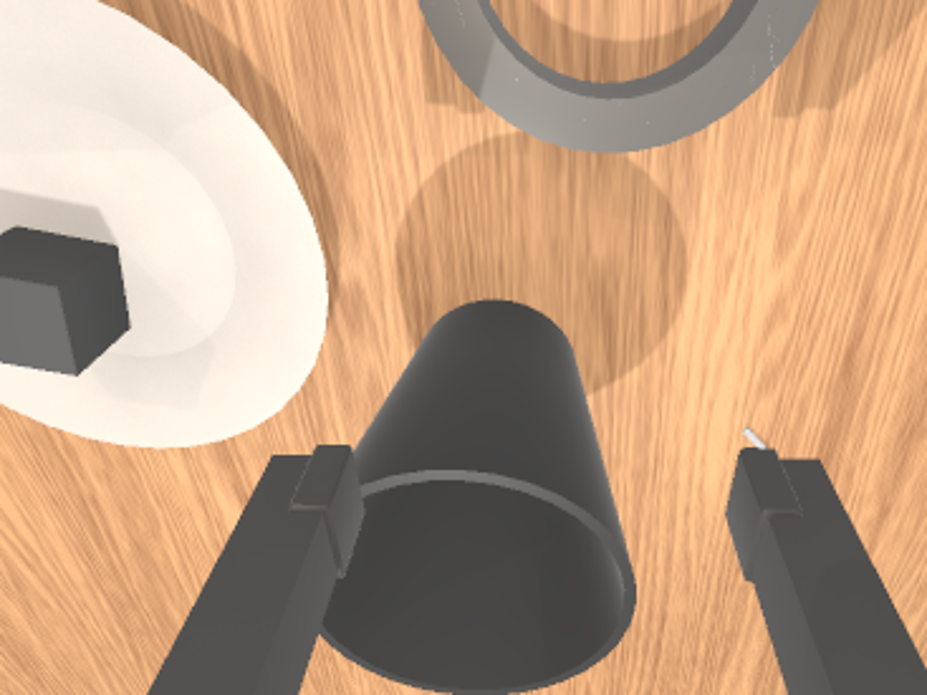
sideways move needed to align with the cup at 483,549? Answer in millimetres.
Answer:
left 21mm
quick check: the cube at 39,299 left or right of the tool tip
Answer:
left
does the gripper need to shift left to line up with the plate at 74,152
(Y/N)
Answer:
Y
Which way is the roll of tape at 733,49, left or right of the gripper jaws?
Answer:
right
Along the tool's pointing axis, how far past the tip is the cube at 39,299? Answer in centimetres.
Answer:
approx. 8.3cm
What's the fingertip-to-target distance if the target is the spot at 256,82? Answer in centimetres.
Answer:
approx. 15.7cm
